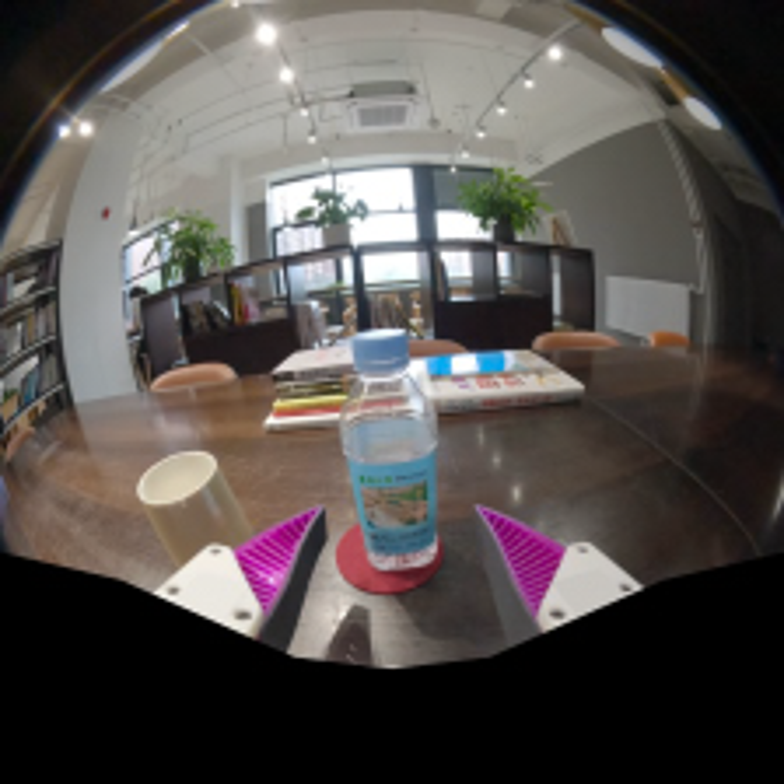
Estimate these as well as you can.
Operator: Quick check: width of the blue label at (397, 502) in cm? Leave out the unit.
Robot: 5.0
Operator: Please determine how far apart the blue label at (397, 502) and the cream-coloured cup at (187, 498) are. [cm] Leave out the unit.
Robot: 14.8
